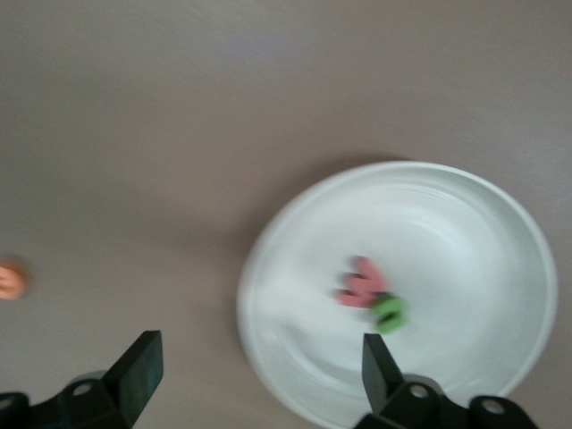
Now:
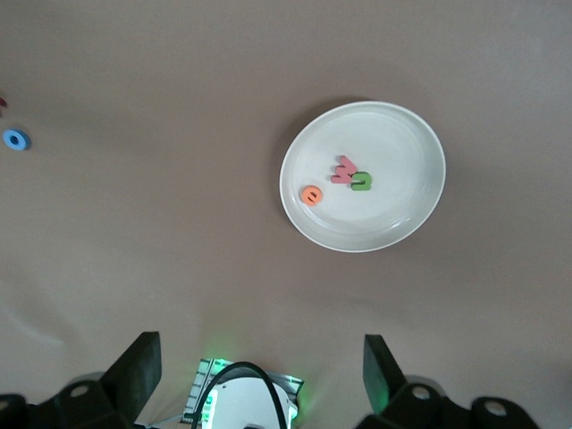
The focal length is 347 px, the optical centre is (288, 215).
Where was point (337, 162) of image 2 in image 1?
[350, 267]
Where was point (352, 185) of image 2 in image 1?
[373, 314]
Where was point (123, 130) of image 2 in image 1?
out of view
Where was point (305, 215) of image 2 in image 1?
[284, 358]
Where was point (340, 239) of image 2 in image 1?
[343, 408]
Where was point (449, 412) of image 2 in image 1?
on the gripper
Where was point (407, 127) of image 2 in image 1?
[483, 217]
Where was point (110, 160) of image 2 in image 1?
out of view
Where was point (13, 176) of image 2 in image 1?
out of view
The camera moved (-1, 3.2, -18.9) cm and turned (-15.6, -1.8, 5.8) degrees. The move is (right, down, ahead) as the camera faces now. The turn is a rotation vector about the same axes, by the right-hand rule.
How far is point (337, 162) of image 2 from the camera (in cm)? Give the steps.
Same point in image 1: (350, 267)
Lens distortion: small
Corrected for the turn = (350, 267) rotated by (15.6, 1.8, -5.8) degrees = (361, 165)
Shift in x = 361 - 337 = 24 px
Pixels from centre = 361 - 288 = 73 px
Depth = (focal length * move right - pixels from centre * move ahead) / shift = (347 * (-1) - 73 * (-18.9)) / 24 = (-347 - (-1379.7)) / 24 = 1032.7 / 24 = 43.0 cm
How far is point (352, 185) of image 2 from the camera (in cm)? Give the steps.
Same point in image 1: (373, 314)
Lens distortion: small
Corrected for the turn = (373, 314) rotated by (15.6, 1.8, -5.8) degrees = (386, 208)
Shift in x = 386 - 352 = 34 px
Pixels from centre = 386 - 288 = 98 px
Depth = (focal length * move right - pixels from centre * move ahead) / shift = (347 * (-1) - 98 * (-18.9)) / 34 = (-347 - (-1852.2)) / 34 = 1505.2 / 34 = 44.3 cm
